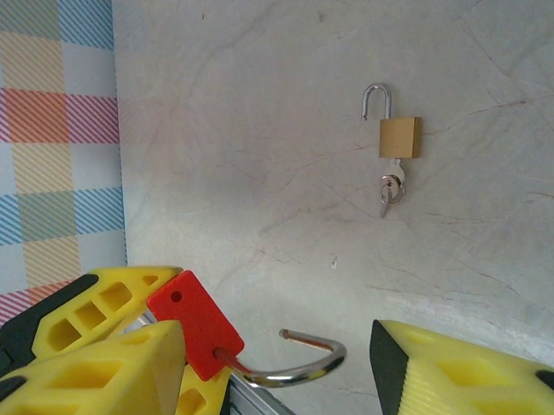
Prompt: From the camera's point of view, which is nearer: point (114, 187) or point (381, 289)?
Response: I'd say point (381, 289).

Prompt: From the camera's point of view, which is nearer: point (219, 203) or point (325, 160)?
Response: I'd say point (325, 160).

Prompt: From the camera's point of view, which is nearer: point (509, 178) or point (18, 29)?
Response: I'd say point (509, 178).

Prompt: Work out how far point (355, 302) is from the camera's viewpoint. Give it in inches. A rough figure will do.
Response: 10 inches or so.

Prompt: What's the spatial distance between point (18, 29) and point (381, 289), in inches? A rough figure will do.
Response: My estimate is 27 inches.

